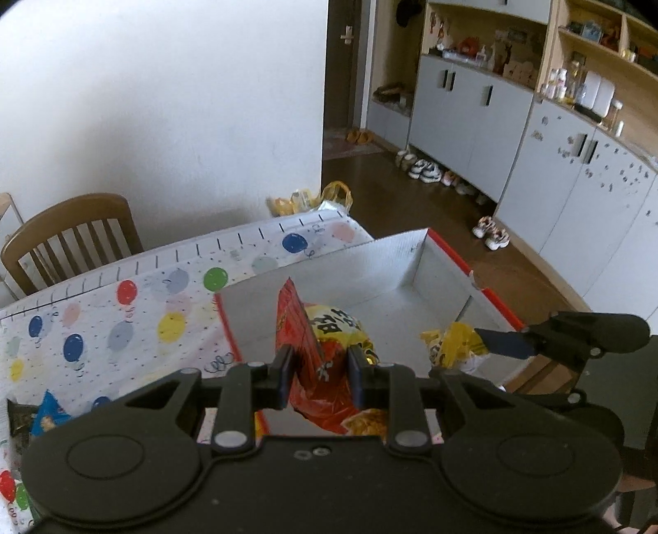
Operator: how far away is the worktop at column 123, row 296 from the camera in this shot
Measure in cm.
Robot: 41.0 cm
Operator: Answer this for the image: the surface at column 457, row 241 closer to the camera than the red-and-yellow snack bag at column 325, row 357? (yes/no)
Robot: no
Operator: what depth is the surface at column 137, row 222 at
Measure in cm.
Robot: 102.8 cm
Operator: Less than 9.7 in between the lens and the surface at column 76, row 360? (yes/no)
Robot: no
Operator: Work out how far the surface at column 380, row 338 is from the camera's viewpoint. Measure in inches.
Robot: 15.2 in
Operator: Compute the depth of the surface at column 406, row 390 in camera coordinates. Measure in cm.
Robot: 8.3 cm
